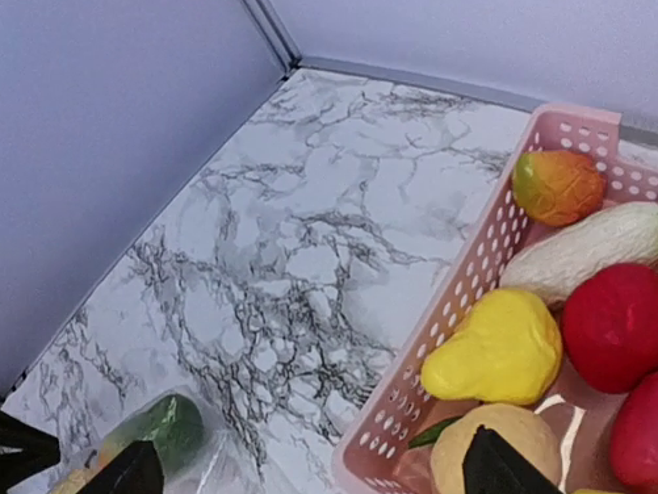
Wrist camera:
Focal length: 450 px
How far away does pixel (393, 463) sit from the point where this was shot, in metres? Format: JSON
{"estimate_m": 0.27}
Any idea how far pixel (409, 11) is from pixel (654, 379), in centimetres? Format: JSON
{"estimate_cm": 43}
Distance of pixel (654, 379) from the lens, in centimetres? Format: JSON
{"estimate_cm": 19}
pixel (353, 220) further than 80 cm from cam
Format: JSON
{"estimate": false}
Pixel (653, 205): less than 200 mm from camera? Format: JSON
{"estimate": false}
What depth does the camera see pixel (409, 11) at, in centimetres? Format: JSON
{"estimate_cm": 45}
